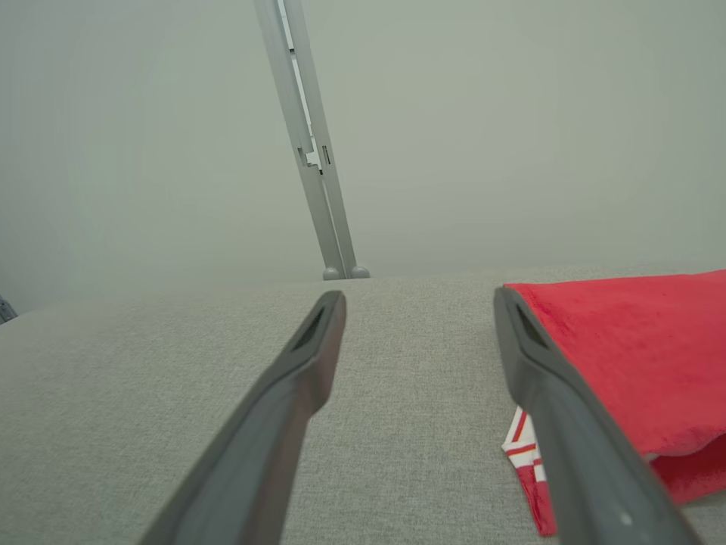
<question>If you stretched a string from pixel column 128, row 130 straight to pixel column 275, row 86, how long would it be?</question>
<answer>Approximately 34.5 centimetres.</answer>
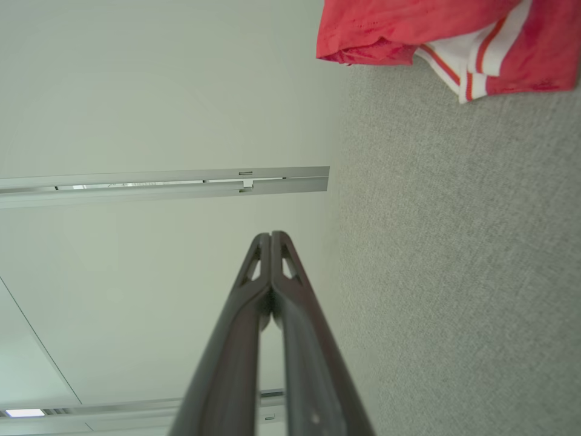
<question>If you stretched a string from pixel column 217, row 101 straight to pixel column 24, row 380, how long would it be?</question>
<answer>Approximately 133.7 centimetres.</answer>
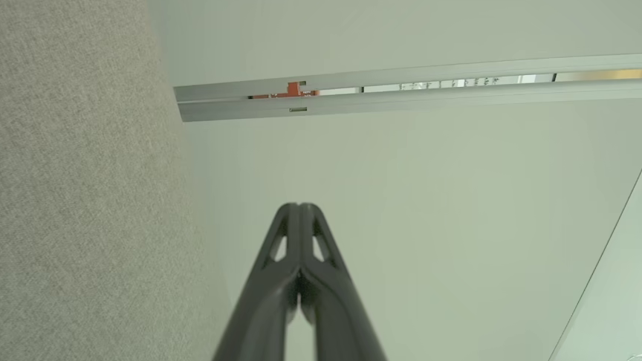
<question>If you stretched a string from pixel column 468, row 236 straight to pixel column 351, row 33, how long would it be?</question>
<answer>Approximately 55.4 centimetres.</answer>
